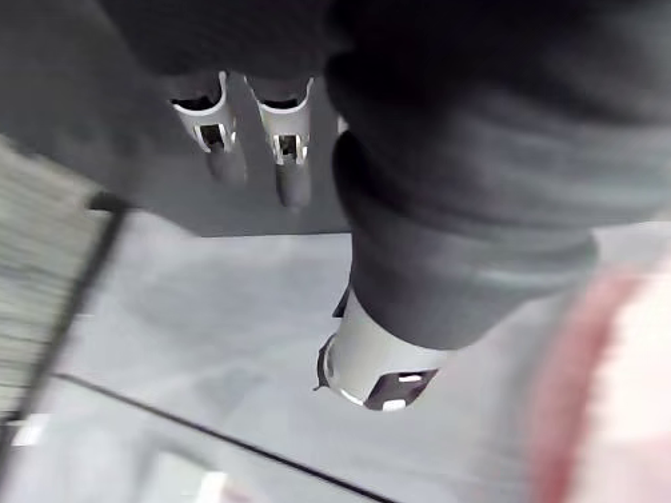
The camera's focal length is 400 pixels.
- Where along the depth axis is the surface at (607,88), counting from the camera? Report lengths in centimeters. Use a full sentence.
- From the lens, the surface at (607,88) is about 4.6 centimetres away.
- How far from the camera would you say the surface at (402,2) is? Report lengths in centimeters. Use a full sentence.
- The surface at (402,2) appears at a camera distance of 5.0 centimetres.
- Along the viewing direction, how far away is the surface at (519,267)? Report lengths in centimeters. Use a full sentence.
- The z-distance from the camera to the surface at (519,267) is 6.1 centimetres.
- Does the surface at (218,35) lie beyond 5 centimetres of the camera?
- yep
- nearer the camera? the surface at (459,196) or the surface at (187,34)
Use a full sentence.
- For the surface at (459,196) versus the surface at (187,34), closer to the camera is the surface at (459,196).
